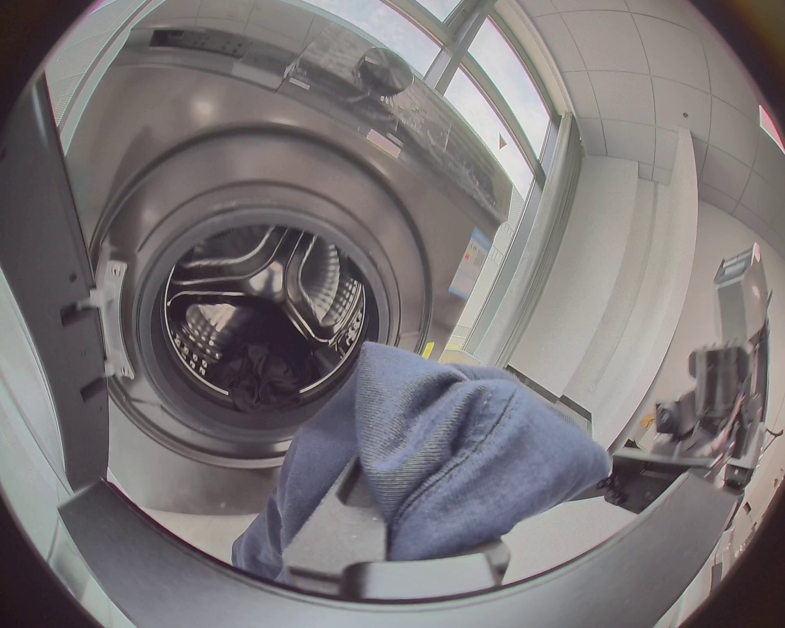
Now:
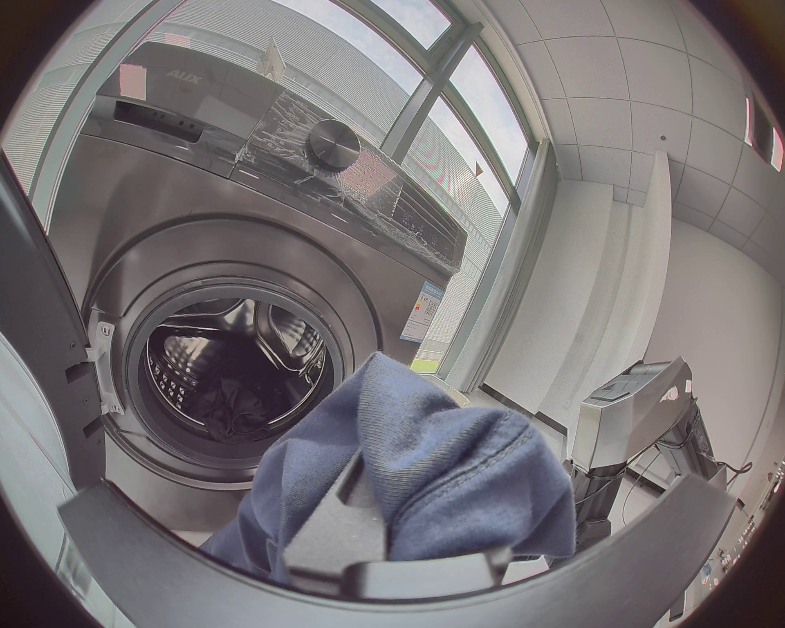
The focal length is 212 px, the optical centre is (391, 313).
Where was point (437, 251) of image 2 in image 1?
[487, 194]
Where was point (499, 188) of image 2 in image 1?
[523, 161]
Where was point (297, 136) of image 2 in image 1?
[350, 58]
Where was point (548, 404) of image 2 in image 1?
[573, 387]
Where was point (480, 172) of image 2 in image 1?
[503, 144]
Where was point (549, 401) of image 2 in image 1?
[574, 384]
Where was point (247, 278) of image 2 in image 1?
[289, 204]
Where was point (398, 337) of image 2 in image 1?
[447, 289]
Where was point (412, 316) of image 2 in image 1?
[461, 266]
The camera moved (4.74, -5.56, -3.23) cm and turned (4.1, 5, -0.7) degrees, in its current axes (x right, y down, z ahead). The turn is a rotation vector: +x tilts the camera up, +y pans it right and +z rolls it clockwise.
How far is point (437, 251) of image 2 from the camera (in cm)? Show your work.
Same point in image 1: (487, 194)
Lens distortion: too large to triangulate
Depth by eye: about 33.5 cm
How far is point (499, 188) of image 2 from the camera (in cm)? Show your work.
Same point in image 1: (523, 161)
Lens distortion: too large to triangulate
Depth by eye: about 164.7 cm
